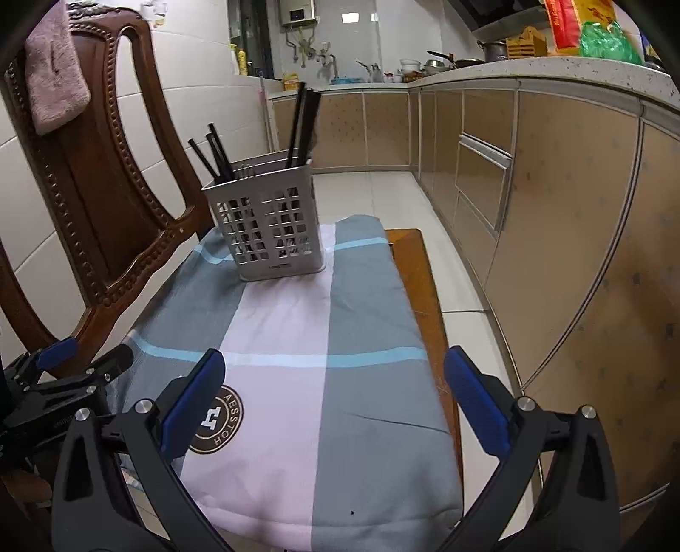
Depth comparison of the surface at (356, 486) and the surface at (318, 435): the farther is the surface at (318, 435).
Between the surface at (279, 469) and the surface at (491, 263), the one more in the foreground is the surface at (279, 469).
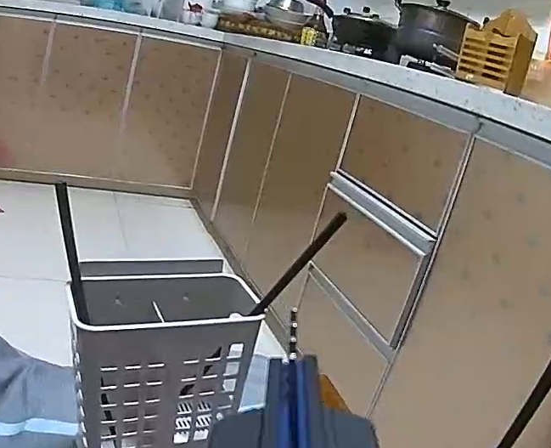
Depth comparison of the surface at (153, 73) and the surface at (116, 298): the farther is the surface at (153, 73).
Between the surface at (34, 377) and the surface at (44, 196), the one more in the foreground is the surface at (34, 377).
